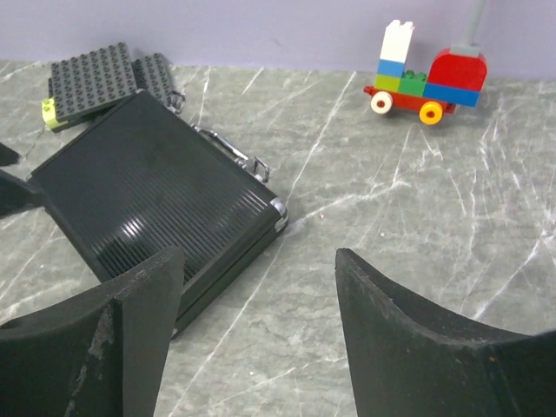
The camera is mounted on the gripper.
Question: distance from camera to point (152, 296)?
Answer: About 11.0 centimetres

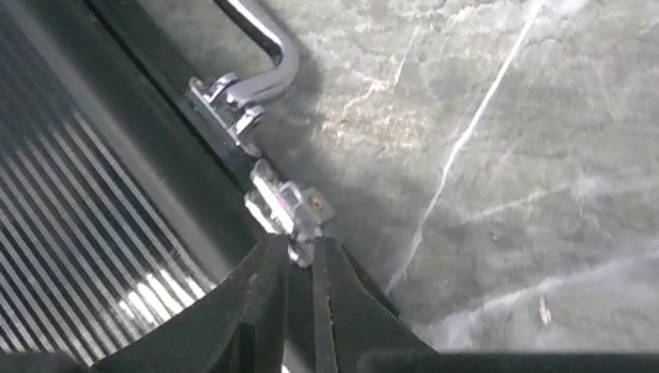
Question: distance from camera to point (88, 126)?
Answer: About 18.9 centimetres

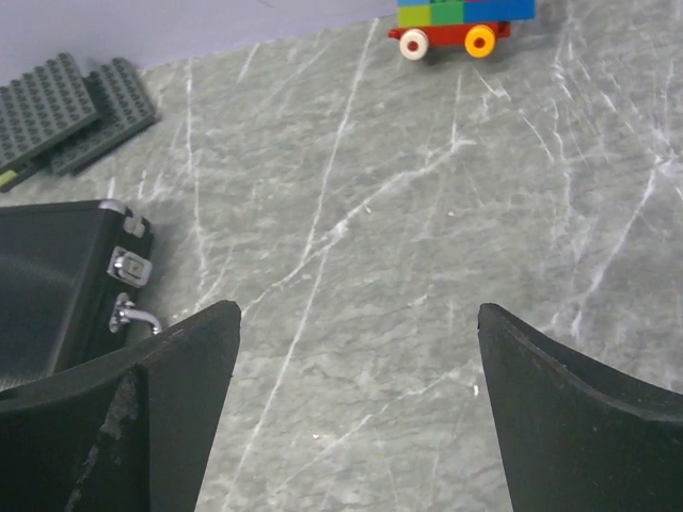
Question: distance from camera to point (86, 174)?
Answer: About 56.1 centimetres

